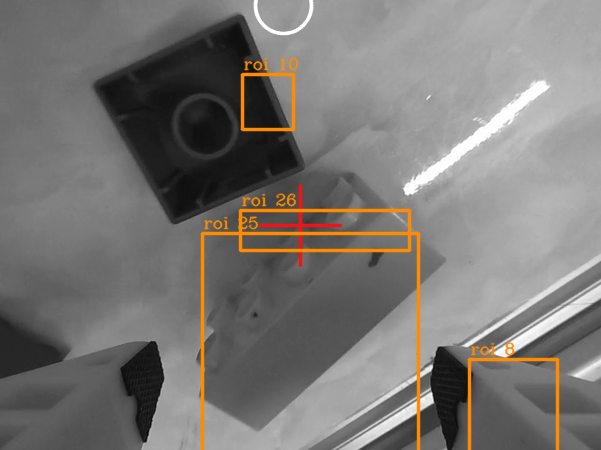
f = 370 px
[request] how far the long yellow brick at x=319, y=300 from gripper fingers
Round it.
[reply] about 2 cm
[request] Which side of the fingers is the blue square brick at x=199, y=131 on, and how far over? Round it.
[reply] 2 cm to the left
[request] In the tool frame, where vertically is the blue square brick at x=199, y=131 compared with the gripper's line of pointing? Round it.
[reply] 5 cm up
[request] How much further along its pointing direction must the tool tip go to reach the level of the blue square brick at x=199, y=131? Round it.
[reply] about 2 cm
